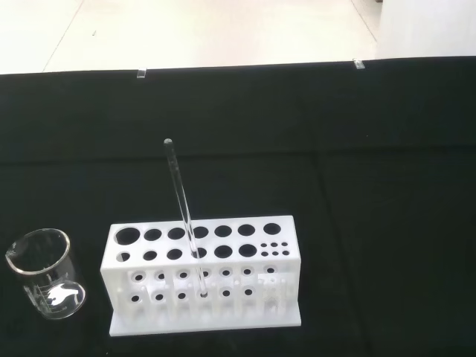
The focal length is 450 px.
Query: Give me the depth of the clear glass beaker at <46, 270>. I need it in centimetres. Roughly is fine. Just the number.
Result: 50
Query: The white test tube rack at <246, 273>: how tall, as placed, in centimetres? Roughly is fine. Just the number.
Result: 9
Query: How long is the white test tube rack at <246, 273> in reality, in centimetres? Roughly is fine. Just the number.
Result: 23
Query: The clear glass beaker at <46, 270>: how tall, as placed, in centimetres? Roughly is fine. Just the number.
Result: 10
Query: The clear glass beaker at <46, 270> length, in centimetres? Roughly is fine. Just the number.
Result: 11
